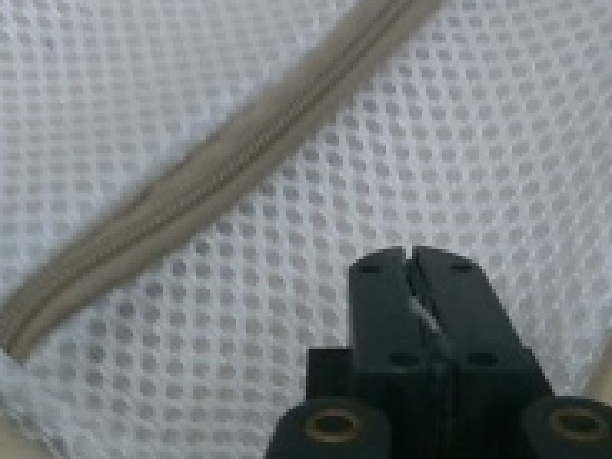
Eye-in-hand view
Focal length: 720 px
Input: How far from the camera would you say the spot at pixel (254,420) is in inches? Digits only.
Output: 3.8
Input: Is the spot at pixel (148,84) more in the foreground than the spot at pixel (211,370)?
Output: No.
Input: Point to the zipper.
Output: (314,111)
